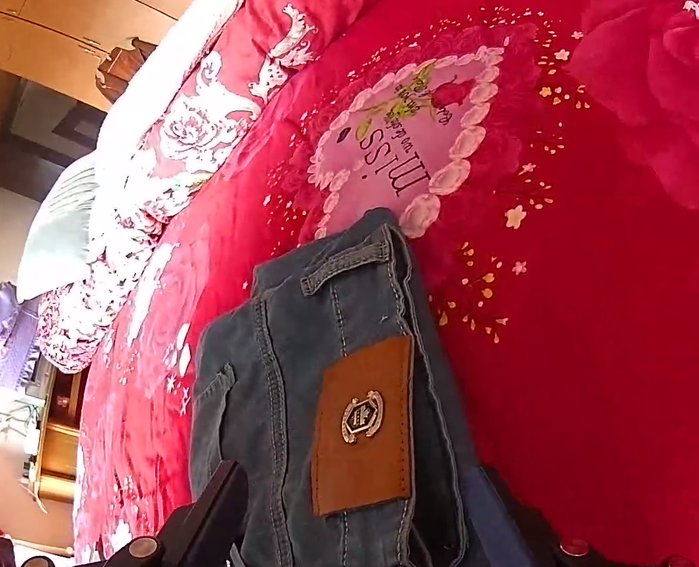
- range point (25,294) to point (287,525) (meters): 1.214
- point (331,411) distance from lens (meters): 0.192
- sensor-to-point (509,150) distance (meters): 0.214
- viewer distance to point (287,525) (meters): 0.179
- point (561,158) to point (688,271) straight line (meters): 0.093
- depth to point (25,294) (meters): 0.924
